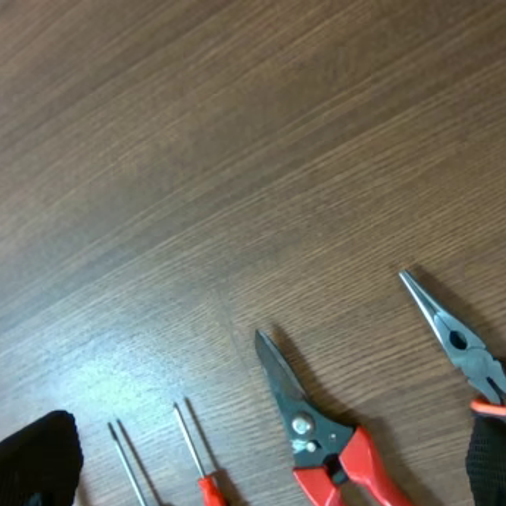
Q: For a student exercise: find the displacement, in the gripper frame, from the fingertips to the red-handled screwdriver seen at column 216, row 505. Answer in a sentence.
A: Seen from the gripper's frame, the fingertips reach the red-handled screwdriver seen at column 216, row 505 by moving 1.4 in to the left, 7.2 in down and 5.1 in forward.
